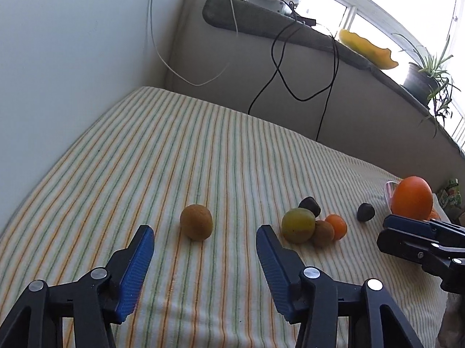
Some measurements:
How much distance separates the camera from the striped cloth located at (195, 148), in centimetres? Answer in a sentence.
From the viewpoint of this photo, the striped cloth located at (195, 148) is 25.6 centimetres away.
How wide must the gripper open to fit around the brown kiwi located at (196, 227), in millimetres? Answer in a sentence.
The brown kiwi located at (196, 227) has a width of 25 millimetres.
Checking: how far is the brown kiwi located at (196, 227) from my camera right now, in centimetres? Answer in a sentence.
In camera coordinates, the brown kiwi located at (196, 227) has a depth of 15.9 centimetres.
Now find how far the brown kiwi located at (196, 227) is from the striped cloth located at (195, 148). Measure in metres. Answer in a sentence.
As the crow flies, the striped cloth located at (195, 148) to the brown kiwi located at (196, 227) is 0.118 metres.
